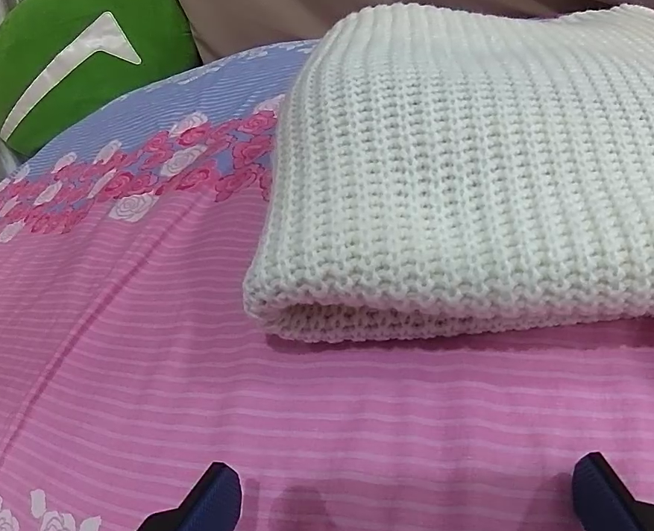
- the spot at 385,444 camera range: 0.116 m
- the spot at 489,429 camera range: 0.111 m
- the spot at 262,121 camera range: 0.303 m
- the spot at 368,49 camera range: 0.163 m
